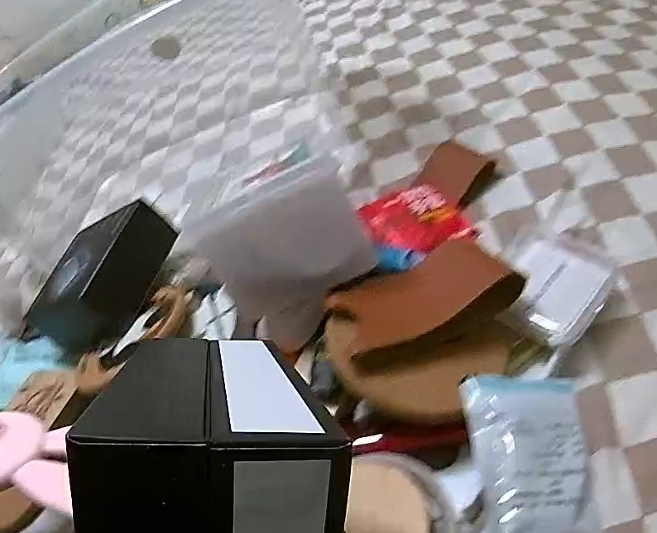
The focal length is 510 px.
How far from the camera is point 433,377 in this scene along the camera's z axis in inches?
9.38

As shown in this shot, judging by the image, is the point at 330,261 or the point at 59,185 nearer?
the point at 330,261

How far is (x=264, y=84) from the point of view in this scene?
0.337 metres

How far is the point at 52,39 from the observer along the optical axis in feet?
1.594

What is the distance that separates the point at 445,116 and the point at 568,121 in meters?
0.113

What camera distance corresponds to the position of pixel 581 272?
0.271 meters

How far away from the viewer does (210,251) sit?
0.260m

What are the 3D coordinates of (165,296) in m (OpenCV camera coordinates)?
(-0.109, 0.019, 0.333)

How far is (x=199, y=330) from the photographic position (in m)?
0.307

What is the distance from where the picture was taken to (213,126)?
35.9 cm

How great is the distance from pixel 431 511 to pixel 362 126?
14.39 inches

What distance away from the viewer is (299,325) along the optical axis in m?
0.284

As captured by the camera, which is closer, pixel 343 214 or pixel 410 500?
pixel 410 500

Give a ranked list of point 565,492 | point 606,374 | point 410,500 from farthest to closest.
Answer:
1. point 606,374
2. point 410,500
3. point 565,492

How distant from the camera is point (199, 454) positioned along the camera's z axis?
0.074 meters

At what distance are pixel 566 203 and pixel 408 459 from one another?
0.217m

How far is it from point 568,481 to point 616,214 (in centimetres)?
20.2

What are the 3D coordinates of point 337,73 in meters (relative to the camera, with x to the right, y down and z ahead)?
(0.020, -0.230, 0.576)

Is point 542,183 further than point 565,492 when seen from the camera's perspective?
Yes

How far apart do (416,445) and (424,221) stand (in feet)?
0.488

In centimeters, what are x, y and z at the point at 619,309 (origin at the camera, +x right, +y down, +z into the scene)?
(17.3, 1.3, 26.8)

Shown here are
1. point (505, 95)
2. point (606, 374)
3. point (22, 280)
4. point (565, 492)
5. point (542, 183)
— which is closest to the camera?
point (565, 492)

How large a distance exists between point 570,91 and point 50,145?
1.457 feet
